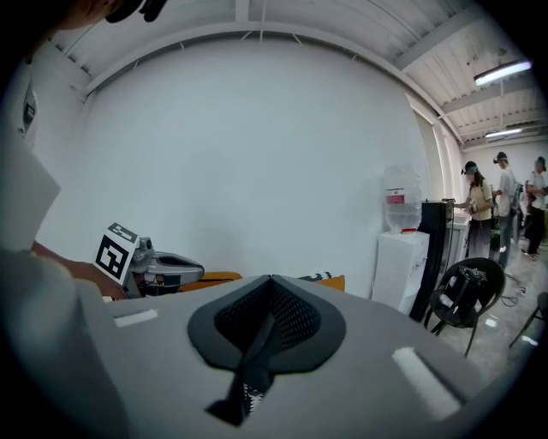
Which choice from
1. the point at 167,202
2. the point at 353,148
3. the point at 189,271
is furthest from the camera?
the point at 353,148

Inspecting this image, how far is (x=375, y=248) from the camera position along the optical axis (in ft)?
2.794

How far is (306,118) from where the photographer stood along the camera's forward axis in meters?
0.738

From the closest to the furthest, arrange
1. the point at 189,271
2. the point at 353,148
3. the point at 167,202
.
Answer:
the point at 189,271 → the point at 167,202 → the point at 353,148

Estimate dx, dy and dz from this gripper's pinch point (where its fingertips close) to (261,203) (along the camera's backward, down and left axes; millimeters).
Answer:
(-625, -124, 60)

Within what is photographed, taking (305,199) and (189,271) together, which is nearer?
(189,271)

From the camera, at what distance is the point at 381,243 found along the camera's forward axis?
0.777 metres

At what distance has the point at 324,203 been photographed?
78.1 centimetres

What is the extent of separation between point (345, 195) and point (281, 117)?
66.5cm

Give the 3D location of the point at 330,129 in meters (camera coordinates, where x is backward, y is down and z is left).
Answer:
(-0.763, -0.602, -0.396)

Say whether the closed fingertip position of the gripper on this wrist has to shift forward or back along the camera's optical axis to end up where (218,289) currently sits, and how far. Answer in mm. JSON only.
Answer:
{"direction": "back", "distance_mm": 26}

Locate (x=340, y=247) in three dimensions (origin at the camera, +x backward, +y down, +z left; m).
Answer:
(-0.809, 0.212, -0.455)

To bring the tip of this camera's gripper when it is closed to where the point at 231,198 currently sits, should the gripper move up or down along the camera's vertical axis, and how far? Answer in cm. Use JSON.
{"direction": "up", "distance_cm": 15.3}

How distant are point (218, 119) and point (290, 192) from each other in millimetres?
652

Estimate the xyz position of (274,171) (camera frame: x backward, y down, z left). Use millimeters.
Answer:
(-732, -258, -6)

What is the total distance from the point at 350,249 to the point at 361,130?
0.931 meters

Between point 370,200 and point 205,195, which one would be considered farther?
point 370,200

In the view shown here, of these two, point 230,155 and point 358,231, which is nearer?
point 230,155

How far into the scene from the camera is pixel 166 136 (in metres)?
0.628

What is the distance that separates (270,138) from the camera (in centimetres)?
71.7

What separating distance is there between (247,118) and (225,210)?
588mm

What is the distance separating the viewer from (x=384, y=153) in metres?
0.838

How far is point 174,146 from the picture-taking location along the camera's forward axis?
0.642 meters

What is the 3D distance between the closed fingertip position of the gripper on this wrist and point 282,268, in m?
0.717

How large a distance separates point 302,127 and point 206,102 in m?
0.673

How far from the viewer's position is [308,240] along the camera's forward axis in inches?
30.66

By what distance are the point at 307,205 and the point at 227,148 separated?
0.589 metres
